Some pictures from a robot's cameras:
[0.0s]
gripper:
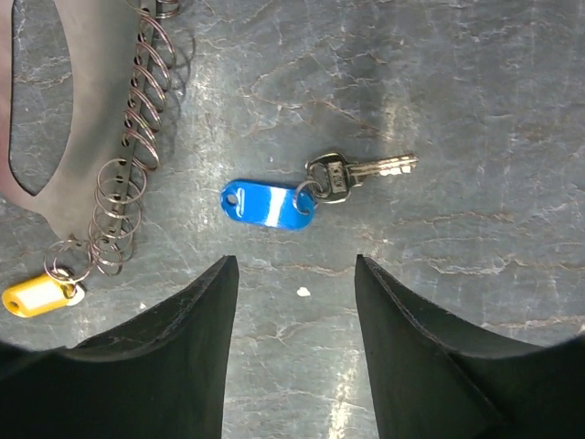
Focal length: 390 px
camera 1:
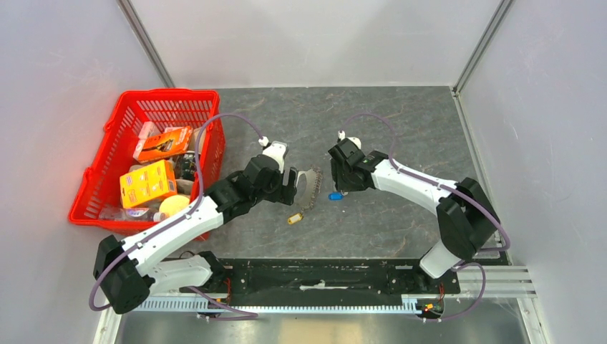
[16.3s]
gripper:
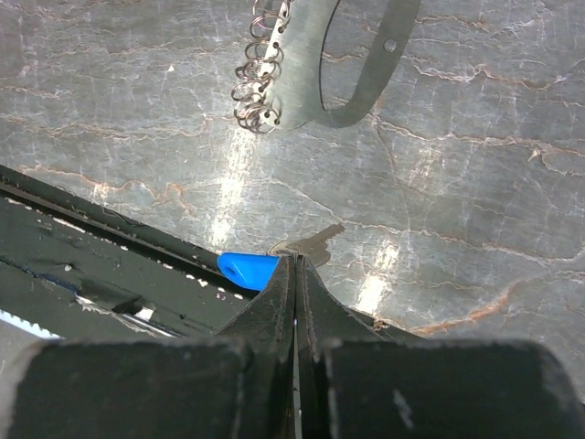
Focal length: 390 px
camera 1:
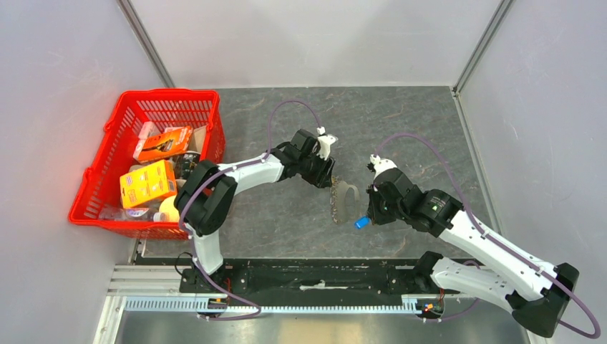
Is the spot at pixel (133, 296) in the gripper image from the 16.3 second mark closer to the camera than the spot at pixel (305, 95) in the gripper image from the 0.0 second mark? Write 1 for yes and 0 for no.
0

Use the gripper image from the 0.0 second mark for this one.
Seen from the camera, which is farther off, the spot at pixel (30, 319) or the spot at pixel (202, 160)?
spot at pixel (30, 319)

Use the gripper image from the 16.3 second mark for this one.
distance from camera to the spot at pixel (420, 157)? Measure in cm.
26.3

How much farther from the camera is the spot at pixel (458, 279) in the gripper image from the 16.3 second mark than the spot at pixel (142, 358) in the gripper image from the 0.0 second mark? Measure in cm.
21.6

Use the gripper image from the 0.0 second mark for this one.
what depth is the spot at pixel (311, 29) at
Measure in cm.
17.1

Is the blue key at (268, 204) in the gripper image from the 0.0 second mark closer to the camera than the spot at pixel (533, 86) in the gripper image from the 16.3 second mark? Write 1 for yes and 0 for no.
1

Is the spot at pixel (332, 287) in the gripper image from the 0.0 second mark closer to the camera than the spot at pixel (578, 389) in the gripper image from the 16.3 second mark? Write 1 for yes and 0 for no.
1

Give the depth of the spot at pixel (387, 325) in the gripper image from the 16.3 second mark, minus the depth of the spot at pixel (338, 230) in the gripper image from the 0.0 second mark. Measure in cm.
9.6

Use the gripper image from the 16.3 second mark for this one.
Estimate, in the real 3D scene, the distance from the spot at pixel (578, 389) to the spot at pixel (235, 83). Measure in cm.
33.1

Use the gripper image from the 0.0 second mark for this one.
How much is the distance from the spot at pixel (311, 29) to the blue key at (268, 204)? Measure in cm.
8.3

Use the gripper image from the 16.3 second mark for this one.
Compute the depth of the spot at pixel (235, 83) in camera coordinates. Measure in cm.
27.9

